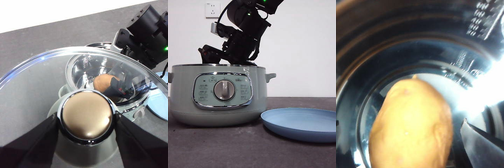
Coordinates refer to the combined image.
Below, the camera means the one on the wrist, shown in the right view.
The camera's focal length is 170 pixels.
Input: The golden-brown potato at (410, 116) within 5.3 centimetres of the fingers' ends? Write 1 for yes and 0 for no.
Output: 1
